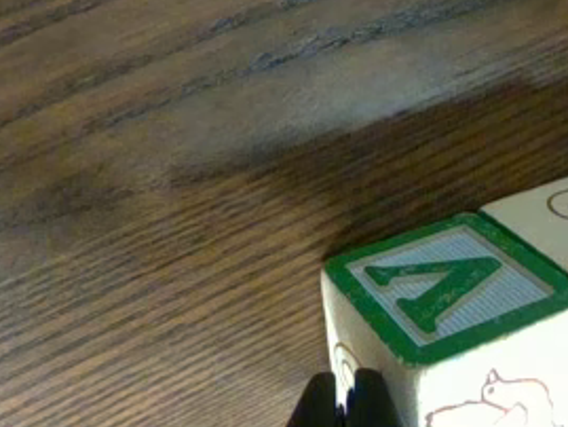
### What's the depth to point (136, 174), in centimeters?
9 centimeters.

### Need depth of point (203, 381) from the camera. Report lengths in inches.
4 inches.

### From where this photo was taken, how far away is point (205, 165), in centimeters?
10 centimeters.

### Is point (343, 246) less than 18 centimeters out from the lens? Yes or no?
Yes.

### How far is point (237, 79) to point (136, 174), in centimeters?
2 centimeters.

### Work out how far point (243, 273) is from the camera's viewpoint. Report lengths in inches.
4 inches.

